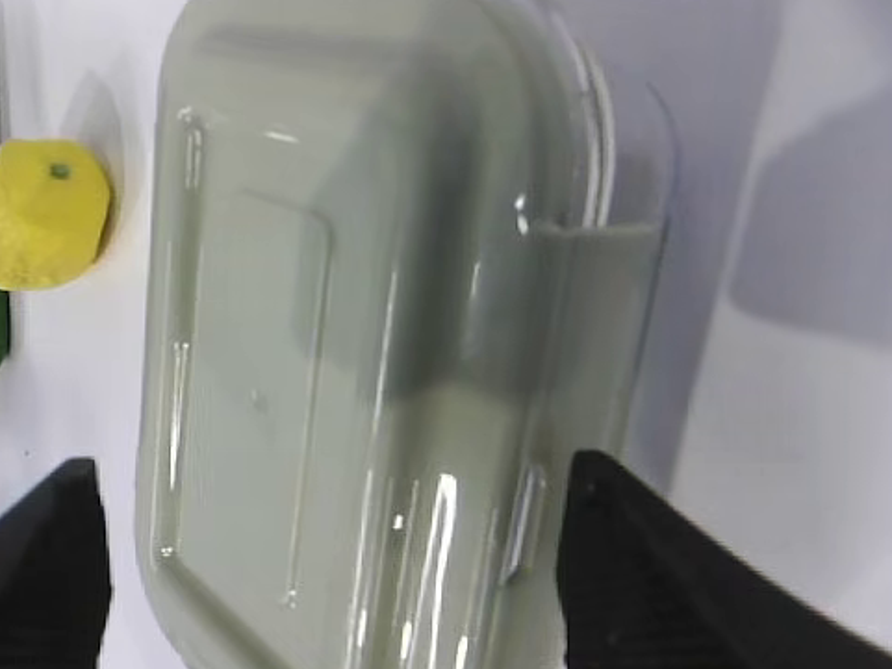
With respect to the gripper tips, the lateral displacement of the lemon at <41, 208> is 9.1 cm to the left.
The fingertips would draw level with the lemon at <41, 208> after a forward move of 19.6 cm.
